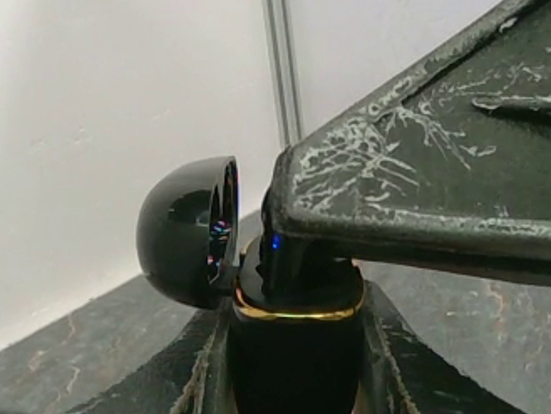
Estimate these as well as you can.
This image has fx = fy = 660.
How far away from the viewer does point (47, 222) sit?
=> about 29.8 inches
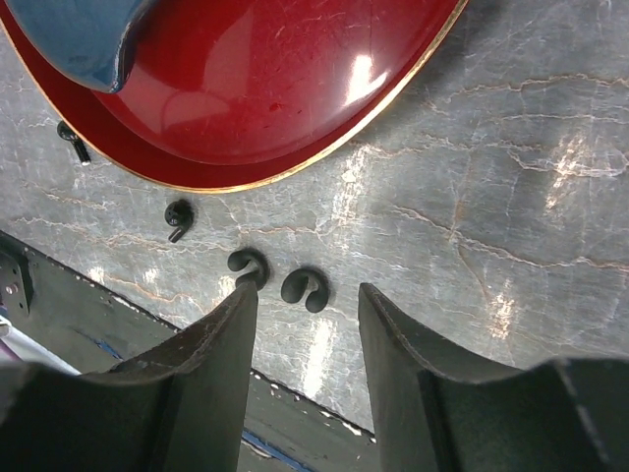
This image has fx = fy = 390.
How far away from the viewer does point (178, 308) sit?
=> about 11.2 inches
